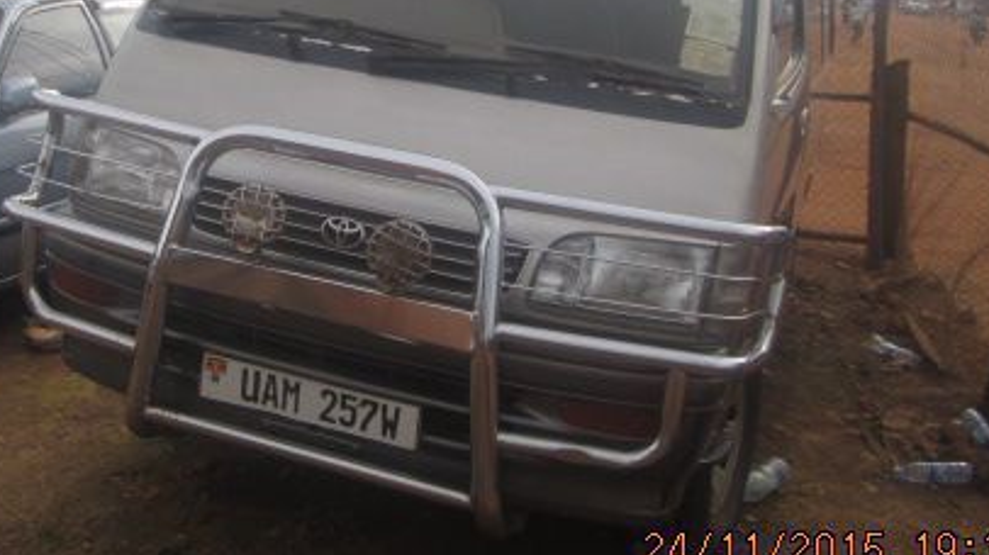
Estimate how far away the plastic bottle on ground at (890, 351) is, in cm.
579.3
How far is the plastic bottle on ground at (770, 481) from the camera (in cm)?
414.1
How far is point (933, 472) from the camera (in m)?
4.355
